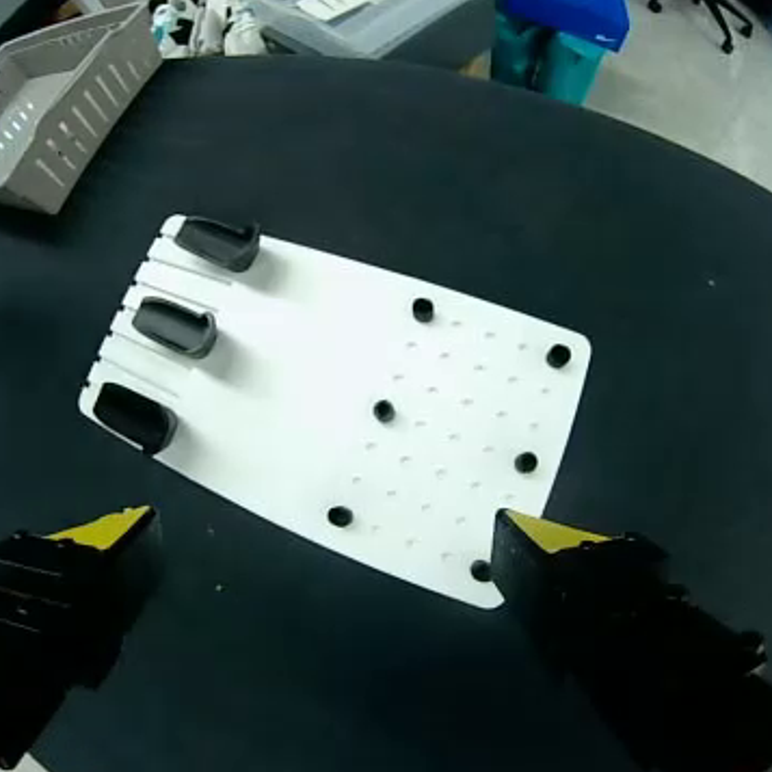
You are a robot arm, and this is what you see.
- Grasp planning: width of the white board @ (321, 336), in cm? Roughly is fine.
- 16 centimeters
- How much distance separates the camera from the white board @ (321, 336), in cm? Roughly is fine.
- 26 centimeters
